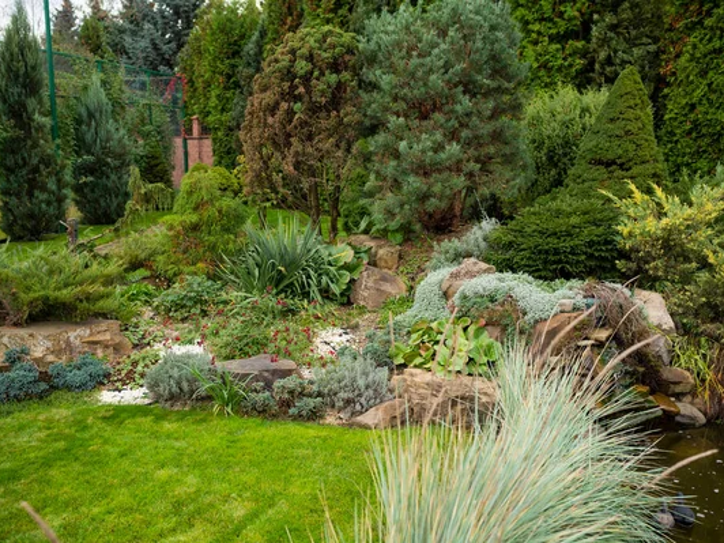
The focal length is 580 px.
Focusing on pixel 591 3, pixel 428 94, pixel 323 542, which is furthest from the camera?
pixel 591 3

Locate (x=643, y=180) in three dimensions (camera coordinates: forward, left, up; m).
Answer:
(6.83, -3.30, 1.07)

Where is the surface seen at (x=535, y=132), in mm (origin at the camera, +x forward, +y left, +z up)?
(8457, -2521, 2016)

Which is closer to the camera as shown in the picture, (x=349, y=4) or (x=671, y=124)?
(x=671, y=124)

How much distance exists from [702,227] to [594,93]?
13.2ft

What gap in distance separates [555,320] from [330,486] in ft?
8.79

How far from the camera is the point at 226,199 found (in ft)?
24.5

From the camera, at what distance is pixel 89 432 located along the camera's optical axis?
420 cm

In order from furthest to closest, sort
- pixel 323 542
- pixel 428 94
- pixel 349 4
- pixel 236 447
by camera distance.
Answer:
pixel 349 4, pixel 428 94, pixel 236 447, pixel 323 542

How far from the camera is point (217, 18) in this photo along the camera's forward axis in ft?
49.4

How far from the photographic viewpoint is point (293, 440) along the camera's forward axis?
160 inches

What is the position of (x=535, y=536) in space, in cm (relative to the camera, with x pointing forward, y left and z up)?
(214, -64, -98)

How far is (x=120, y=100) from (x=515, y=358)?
41.6 ft

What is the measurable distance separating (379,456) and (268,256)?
16.0 feet

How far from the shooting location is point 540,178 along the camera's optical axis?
838cm

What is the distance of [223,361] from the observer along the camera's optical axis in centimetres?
533

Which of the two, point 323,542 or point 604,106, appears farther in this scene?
point 604,106

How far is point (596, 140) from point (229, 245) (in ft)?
15.5

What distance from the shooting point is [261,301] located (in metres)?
6.28

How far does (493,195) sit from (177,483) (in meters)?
6.23

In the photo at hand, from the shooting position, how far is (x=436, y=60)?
24.1 ft

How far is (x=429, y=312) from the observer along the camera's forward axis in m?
5.95
